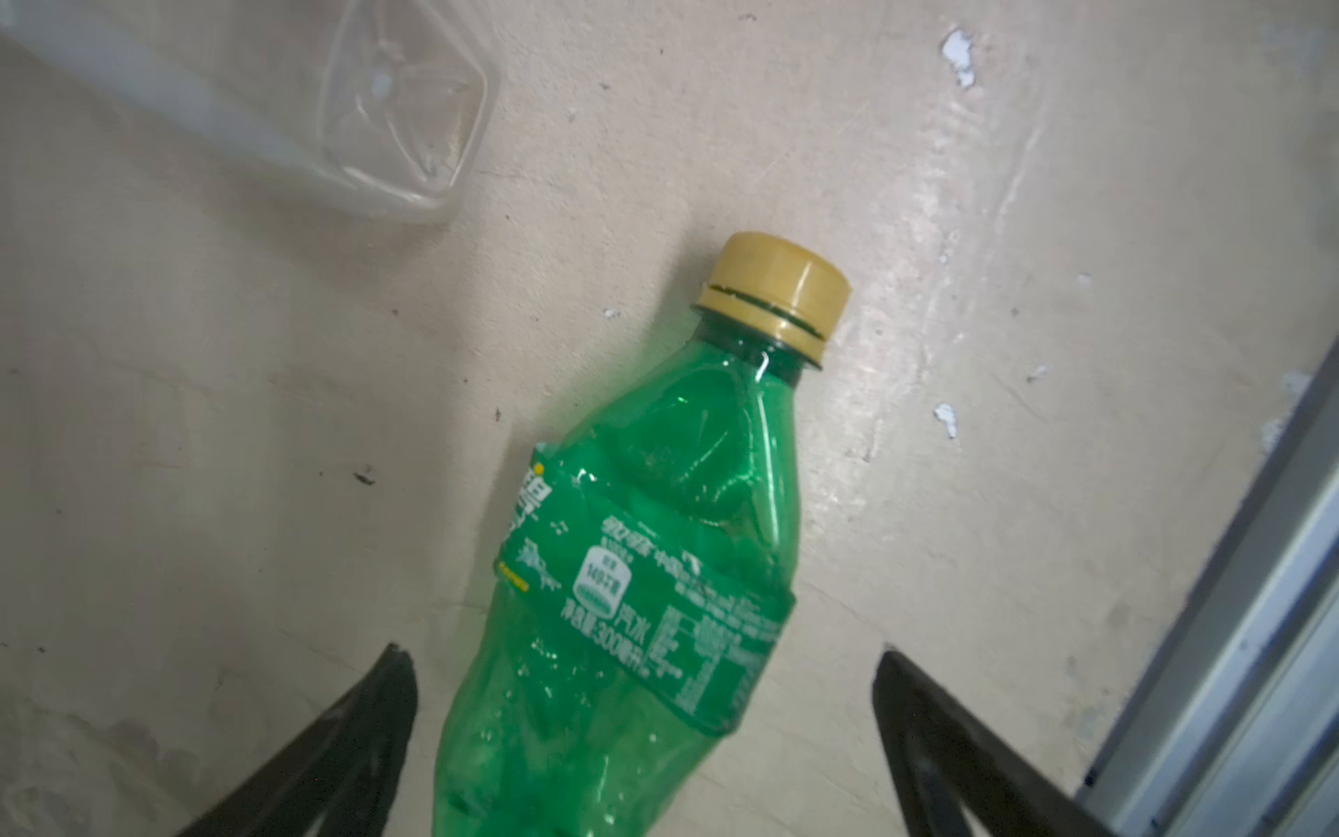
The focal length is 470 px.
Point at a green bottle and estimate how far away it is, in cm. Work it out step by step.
Position in the image: (648, 556)
Endpoints: (516, 509), (793, 596)
Size in the image = √((793 − 516)² + (596 − 509)²) = 290 px
True size ≈ 6.4 cm
Distance from the camera = focal length × true size ÷ size in the image = 470 × 6.4 ÷ 290 = 10.4 cm
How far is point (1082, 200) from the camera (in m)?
0.111
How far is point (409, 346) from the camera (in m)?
0.132
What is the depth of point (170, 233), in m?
0.130
